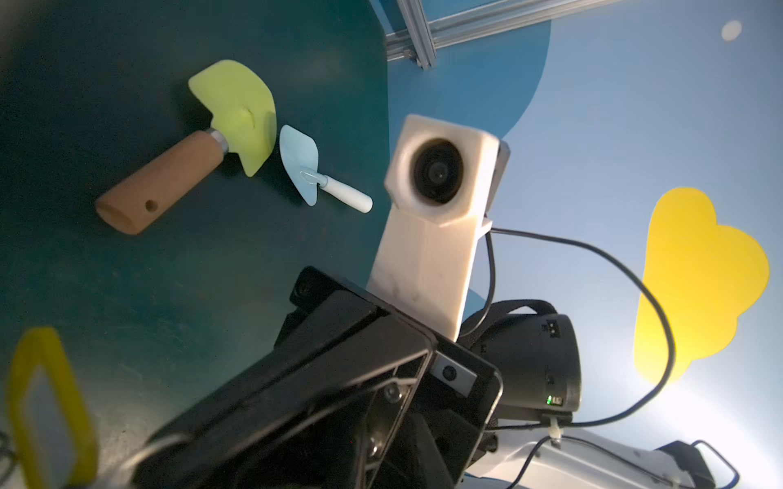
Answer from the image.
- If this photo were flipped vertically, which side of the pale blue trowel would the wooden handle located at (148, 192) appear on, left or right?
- Left.
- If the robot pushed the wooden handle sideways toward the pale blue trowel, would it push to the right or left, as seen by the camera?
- Right.
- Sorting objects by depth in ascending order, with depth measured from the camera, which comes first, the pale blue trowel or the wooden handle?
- The wooden handle.
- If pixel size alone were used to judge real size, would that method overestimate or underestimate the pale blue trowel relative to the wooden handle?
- Underestimate.
